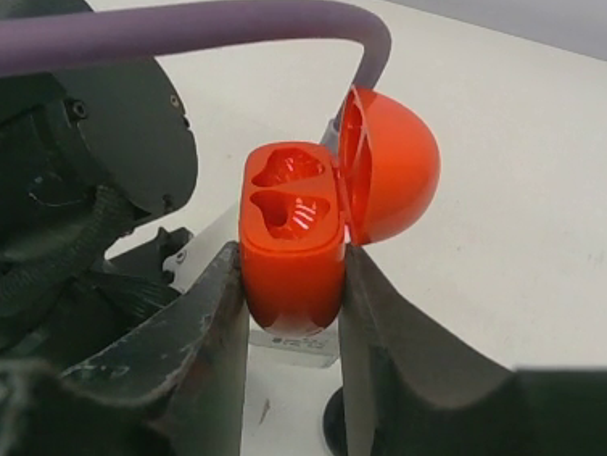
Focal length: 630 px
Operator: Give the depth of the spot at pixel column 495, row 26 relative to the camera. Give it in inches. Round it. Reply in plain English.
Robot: Around 26 in.
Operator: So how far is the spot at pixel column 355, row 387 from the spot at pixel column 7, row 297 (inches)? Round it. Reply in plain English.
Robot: About 5 in, straight-line.
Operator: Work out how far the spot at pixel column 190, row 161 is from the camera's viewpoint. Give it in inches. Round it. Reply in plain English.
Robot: 7 in.
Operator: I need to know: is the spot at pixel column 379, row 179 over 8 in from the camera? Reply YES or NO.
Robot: NO.
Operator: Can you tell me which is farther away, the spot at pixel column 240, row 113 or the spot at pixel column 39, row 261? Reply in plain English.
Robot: It would be the spot at pixel column 240, row 113.
